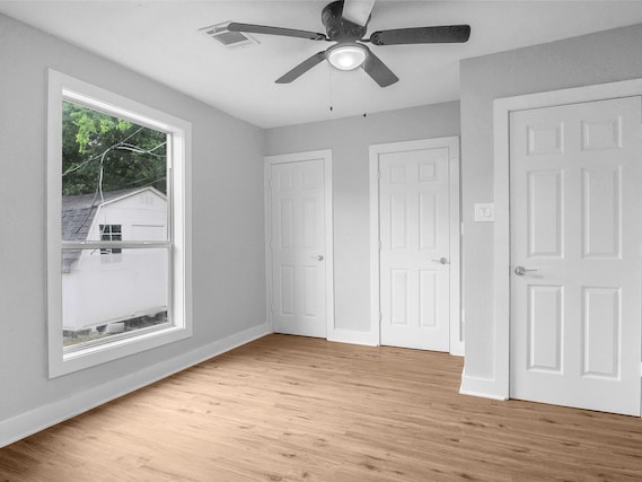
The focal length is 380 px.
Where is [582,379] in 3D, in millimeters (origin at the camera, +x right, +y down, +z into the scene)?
(1792, 951, 2645)

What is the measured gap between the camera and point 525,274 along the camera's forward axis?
9.17 feet

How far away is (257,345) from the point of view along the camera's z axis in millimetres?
4241

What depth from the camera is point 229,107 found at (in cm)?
394

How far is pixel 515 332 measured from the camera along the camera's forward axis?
2.82 metres

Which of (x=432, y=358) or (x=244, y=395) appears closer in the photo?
(x=244, y=395)

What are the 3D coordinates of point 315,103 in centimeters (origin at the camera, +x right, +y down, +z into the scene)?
(-6, -139, 385)

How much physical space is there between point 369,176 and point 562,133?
1.94m

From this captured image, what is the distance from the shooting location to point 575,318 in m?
2.67

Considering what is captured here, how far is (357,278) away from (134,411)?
8.31ft

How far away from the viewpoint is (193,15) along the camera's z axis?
2.28 metres

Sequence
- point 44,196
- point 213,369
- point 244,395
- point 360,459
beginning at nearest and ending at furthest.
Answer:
point 360,459
point 44,196
point 244,395
point 213,369

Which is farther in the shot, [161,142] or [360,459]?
[161,142]

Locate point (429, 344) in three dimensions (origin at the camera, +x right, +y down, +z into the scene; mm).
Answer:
(1130, 1084, 4012)

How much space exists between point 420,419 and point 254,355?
1933mm

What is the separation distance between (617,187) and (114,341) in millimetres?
3806

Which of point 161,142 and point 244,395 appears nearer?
point 244,395

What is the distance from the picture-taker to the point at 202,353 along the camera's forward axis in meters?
3.72

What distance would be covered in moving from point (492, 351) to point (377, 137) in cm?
248

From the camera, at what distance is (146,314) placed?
10.9 feet

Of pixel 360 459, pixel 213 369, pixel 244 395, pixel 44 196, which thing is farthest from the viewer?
pixel 213 369

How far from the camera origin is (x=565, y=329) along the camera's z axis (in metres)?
2.69

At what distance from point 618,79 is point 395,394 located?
2.66 metres
